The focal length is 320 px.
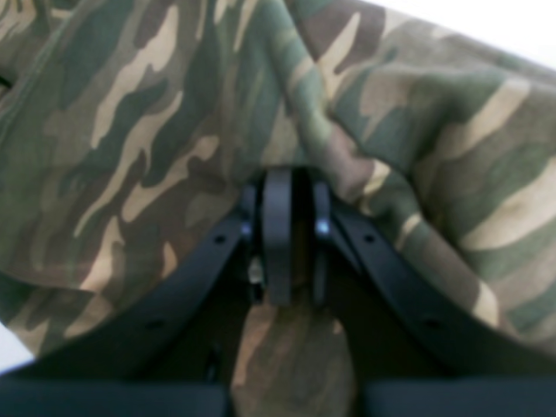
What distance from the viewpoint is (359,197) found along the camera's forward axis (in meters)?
0.101

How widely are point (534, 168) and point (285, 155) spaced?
0.078m

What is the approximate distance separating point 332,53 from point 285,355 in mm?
110

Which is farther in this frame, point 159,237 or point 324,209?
point 159,237

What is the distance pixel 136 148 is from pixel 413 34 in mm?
111

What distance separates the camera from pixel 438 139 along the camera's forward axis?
3.93 inches

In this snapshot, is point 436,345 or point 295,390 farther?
point 295,390

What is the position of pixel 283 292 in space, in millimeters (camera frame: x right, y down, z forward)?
(2, 27, 103)

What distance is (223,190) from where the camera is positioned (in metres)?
0.120

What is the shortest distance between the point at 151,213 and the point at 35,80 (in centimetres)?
6.7

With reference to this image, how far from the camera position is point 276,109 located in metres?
0.113

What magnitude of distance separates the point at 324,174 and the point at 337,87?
0.109 ft

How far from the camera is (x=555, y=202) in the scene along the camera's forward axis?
0.307 ft

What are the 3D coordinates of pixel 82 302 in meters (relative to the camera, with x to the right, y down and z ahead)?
(-0.080, 0.039, 0.136)

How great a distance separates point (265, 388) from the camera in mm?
114

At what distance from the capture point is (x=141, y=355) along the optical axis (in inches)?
1.96

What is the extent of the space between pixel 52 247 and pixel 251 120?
0.316ft

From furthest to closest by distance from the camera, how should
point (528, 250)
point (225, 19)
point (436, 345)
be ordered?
point (225, 19) > point (528, 250) > point (436, 345)

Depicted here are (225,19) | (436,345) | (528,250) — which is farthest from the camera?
(225,19)

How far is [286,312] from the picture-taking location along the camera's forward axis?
114mm

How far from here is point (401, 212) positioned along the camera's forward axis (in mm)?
97

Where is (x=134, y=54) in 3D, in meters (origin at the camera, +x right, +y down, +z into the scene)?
(-0.054, -0.058, 0.123)
